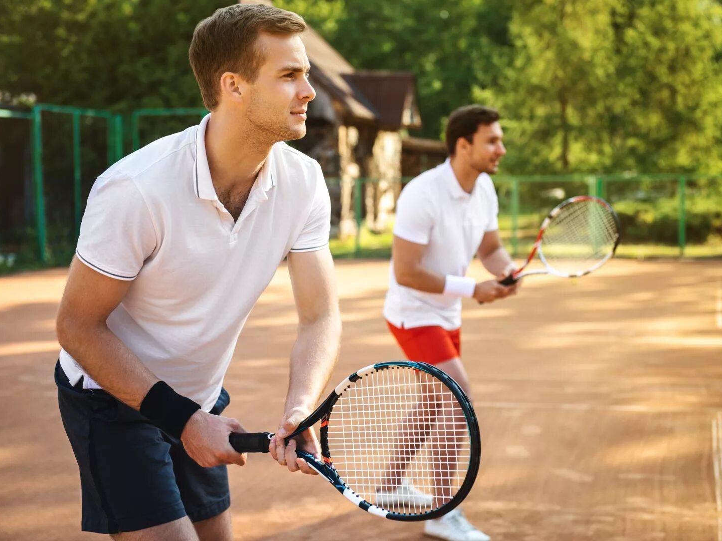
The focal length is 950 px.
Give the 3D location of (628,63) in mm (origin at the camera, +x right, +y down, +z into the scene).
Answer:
(7175, -5551, 25455)

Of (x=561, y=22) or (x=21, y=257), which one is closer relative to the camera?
(x=21, y=257)

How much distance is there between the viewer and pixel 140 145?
2013 centimetres

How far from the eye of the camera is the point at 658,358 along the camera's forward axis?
8.24 meters

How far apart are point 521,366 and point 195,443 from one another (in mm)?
5856

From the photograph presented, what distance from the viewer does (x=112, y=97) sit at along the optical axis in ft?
70.9

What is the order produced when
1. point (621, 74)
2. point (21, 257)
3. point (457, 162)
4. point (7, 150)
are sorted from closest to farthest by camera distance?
point (457, 162)
point (21, 257)
point (7, 150)
point (621, 74)

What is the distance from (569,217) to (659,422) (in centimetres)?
149

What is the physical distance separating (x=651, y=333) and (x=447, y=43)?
115 feet

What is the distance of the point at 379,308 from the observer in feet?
38.4

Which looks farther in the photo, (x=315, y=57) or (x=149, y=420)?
(x=315, y=57)

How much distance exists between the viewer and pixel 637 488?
186 inches

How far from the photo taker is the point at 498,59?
27.8 metres

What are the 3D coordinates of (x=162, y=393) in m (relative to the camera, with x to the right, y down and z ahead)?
(-0.50, 0.31, 2.39)

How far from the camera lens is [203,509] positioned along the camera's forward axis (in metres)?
2.89

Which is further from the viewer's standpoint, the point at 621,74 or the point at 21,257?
the point at 621,74

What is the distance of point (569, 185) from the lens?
76.1 feet

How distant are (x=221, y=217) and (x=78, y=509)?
256 centimetres

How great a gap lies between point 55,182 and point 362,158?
34.3ft

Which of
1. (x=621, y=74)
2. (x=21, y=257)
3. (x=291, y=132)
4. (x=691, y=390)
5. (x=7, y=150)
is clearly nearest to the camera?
(x=291, y=132)

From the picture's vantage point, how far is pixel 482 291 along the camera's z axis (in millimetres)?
4553

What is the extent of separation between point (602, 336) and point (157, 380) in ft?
25.1

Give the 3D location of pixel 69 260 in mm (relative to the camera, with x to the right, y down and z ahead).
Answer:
(-5398, -190, 17716)
